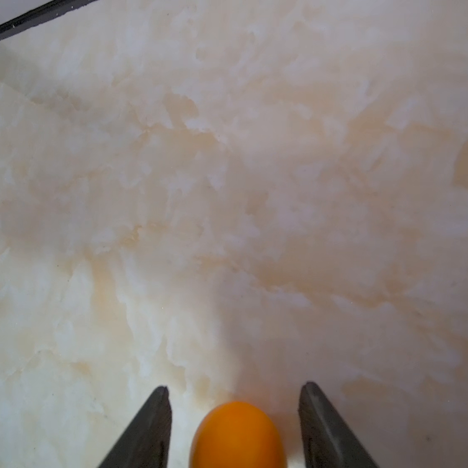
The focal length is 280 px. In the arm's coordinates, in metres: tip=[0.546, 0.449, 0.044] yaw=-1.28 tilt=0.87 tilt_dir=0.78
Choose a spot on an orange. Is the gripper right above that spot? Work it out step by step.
Orange: at (238, 463)
Where the gripper would land: (235, 398)
Offset right in the image ~ 0.004 m
Offset up in the image ~ -0.014 m
Image right, in the arm's axes = (cos(yaw), sin(yaw)) = (cos(-1.28), sin(-1.28)) = (0.287, -0.958)
Image up, in the arm's axes = (-sin(yaw), cos(yaw)) = (0.958, 0.287)
Move = offset right * image right + offset up * image up = 0.004 * (0.287, -0.958) + (-0.014) * (0.958, 0.287) = (-0.012, -0.008) m
Target = tip + move = (0.546, 0.449) + (-0.012, -0.008) = (0.534, 0.441) m
Length of the move = sqrt((-0.012)**2 + (-0.008)**2) = 0.014 m
Lined up (within 0.02 m)? 0.014 < 0.02, so yes
